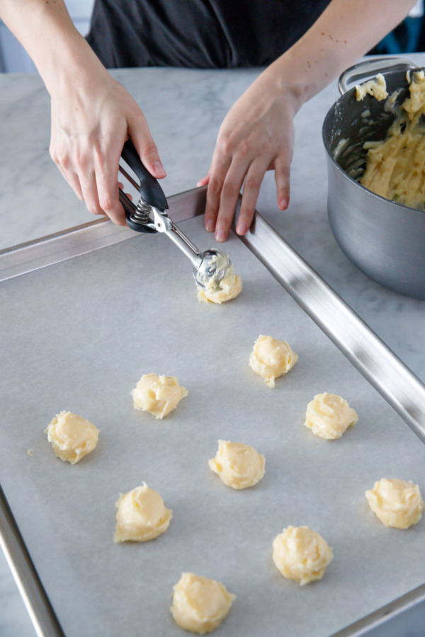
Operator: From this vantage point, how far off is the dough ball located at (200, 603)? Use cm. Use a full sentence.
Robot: Relative to the camera, the dough ball located at (200, 603) sits at a depth of 66.3 centimeters.
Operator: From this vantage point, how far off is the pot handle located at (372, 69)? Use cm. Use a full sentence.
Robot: Relative to the camera, the pot handle located at (372, 69) sits at a depth of 89.7 centimeters.
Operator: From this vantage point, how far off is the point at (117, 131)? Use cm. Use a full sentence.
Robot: Relative to the camera, the point at (117, 131) sits at a depth of 85.1 centimeters.
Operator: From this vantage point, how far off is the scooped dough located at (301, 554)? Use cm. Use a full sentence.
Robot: Relative to the camera, the scooped dough located at (301, 554) sits at a depth of 68.1 centimeters.
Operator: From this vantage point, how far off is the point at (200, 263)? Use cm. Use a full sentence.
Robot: Relative to the camera, the point at (200, 263) sits at a depth of 83.2 centimeters.
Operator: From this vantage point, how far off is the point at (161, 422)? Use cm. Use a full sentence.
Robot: Relative to the camera, the point at (161, 422) sits at a depth of 78.1 centimeters.
